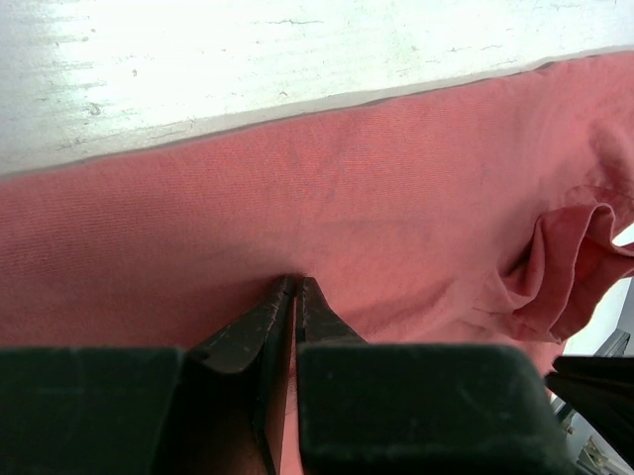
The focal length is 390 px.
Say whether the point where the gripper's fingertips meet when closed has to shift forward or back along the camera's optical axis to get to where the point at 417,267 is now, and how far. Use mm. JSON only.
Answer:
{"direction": "forward", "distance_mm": 49}

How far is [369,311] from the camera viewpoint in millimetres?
185

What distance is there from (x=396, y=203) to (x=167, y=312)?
0.349ft

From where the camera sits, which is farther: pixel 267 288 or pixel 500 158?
pixel 500 158

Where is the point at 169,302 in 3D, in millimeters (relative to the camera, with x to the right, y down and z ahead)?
(-45, 20, 126)

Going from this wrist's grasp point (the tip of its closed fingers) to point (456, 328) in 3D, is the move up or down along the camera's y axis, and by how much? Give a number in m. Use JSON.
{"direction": "down", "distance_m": 0.038}

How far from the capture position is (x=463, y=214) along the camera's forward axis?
210mm

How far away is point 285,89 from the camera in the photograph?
0.419 feet

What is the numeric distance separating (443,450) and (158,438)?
0.022 m

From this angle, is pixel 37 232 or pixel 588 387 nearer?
pixel 37 232

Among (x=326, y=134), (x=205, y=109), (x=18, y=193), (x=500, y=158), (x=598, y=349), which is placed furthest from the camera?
(x=598, y=349)

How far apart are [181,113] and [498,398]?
10.6 centimetres

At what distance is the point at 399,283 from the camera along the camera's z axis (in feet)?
0.636

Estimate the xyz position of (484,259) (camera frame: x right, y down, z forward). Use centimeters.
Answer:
(10.9, 1.1, 24.0)

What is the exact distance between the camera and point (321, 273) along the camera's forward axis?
162 millimetres

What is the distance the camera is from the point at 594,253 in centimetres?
25.2

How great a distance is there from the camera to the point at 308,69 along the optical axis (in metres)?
0.131

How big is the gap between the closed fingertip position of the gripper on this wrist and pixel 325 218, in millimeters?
28

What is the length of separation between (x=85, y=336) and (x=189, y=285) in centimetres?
3.3

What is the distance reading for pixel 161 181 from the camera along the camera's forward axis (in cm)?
10.8

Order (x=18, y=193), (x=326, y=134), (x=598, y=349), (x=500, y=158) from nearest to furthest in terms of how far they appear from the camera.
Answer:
(x=18, y=193), (x=326, y=134), (x=500, y=158), (x=598, y=349)

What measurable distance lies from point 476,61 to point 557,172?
132 millimetres

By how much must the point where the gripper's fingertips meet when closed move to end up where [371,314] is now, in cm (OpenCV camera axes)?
(3.5, 1.8, 3.7)

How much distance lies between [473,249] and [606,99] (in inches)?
6.52

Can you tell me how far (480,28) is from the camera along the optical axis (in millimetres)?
179

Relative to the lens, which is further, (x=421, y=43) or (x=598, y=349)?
(x=598, y=349)

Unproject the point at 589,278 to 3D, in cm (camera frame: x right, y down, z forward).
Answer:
(18.4, 2.4, 25.2)
